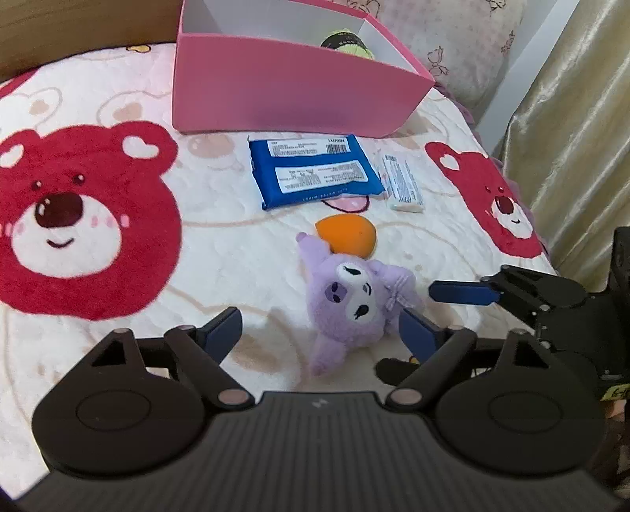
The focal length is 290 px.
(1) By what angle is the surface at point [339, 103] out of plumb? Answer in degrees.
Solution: 3
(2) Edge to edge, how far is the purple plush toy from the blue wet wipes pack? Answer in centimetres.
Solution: 3.9
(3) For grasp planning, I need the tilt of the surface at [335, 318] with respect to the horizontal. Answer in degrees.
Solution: 22
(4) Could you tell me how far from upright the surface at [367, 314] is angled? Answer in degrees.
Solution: 83
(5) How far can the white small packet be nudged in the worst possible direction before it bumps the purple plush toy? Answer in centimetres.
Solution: 8.8
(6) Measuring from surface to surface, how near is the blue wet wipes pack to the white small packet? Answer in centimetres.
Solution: 1.3
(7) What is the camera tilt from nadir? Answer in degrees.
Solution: 33
